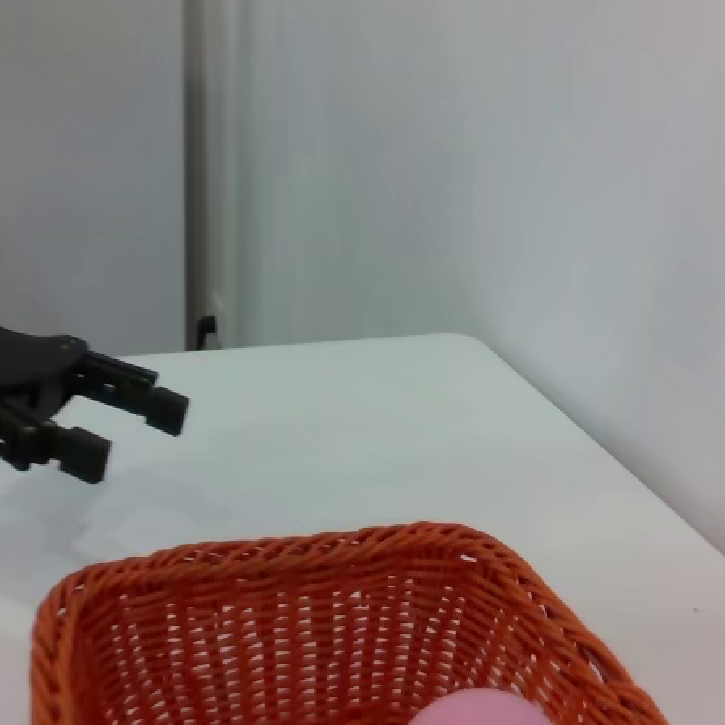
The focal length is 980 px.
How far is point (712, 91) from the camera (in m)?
0.578
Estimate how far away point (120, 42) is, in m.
1.558
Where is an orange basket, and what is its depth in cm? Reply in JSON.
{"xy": [360, 627], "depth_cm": 43.5}
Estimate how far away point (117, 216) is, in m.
1.683
